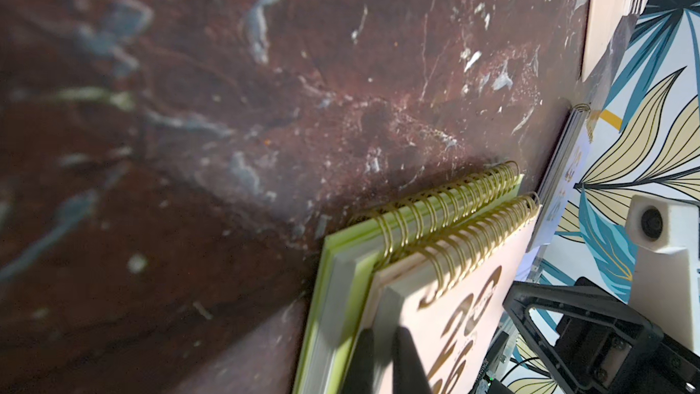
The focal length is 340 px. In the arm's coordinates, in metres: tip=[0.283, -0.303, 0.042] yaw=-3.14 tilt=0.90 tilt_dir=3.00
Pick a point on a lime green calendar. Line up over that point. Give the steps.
Lime green calendar: at (314, 335)
Where the gripper would land: (384, 341)
Offset right in the image: about -0.009 m
Offset up in the image: about -0.005 m
Image right, in the arm's axes = (cos(yaw), sin(yaw)) = (cos(-3.14), sin(-3.14)) = (-1.000, -0.002)
Image up, in the arm's axes = (-sin(yaw), cos(yaw)) = (0.002, -1.000)
Move = offset right * image right + offset up * image up = -0.009 * (-1.000, -0.002) + (-0.005) * (0.002, -1.000) = (0.009, 0.005) m
Target = tip + move = (0.283, -0.303) + (0.009, 0.005) = (0.292, -0.298) m
Distance to move = sqrt(0.009^2 + 0.005^2) = 0.010 m
Lined up before moving (within 0.02 m)? 0.010 < 0.02, so yes
